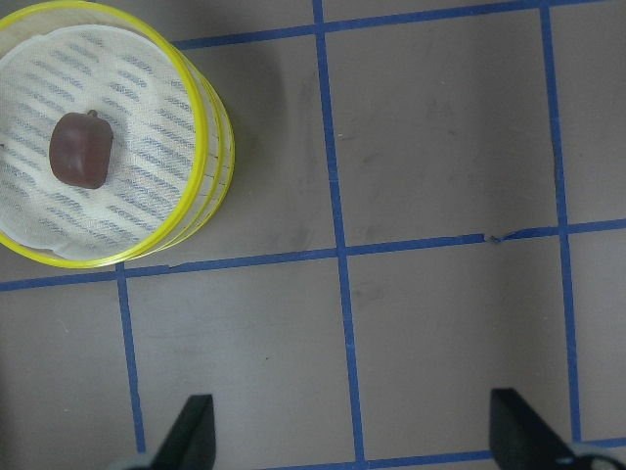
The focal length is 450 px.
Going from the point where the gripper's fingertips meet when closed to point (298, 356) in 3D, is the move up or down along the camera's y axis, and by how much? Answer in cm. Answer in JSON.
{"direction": "down", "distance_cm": 7.6}

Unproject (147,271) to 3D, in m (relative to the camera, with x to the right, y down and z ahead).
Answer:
(-0.188, 0.043, 0.495)

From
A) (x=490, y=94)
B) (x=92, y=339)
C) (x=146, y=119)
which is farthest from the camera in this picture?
(x=92, y=339)

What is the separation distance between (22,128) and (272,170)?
0.232m

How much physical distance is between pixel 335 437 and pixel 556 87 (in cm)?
44.1

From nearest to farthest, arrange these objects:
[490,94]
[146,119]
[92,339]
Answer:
[146,119] < [490,94] < [92,339]

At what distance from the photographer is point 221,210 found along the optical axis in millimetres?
488

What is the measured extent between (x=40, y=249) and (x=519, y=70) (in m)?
0.492

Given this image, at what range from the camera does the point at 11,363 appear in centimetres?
50.8

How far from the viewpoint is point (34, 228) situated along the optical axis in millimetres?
401

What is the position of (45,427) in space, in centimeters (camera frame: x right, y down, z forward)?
(-31.1, 22.2, 51.1)

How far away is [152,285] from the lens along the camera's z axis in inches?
19.53

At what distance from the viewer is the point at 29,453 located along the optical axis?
0.513m

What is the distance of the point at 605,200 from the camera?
473mm

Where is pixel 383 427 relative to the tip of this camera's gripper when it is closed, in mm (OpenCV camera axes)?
(60, 154, 335)

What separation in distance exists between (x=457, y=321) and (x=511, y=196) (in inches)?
5.70

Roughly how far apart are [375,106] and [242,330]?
0.920 ft

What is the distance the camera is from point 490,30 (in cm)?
46.8

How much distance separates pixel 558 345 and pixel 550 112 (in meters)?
0.247

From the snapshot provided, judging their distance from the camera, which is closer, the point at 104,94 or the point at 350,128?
the point at 104,94

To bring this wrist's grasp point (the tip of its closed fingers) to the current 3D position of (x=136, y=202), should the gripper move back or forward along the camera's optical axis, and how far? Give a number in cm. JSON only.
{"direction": "forward", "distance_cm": 24.9}

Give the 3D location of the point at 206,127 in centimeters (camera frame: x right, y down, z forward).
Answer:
(-9.1, -8.5, 36.8)

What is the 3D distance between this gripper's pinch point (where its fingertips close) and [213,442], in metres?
0.048

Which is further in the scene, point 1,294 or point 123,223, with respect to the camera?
point 1,294

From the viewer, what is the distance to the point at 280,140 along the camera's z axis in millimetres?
482

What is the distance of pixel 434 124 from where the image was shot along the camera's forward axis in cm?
47.6

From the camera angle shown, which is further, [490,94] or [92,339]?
[92,339]
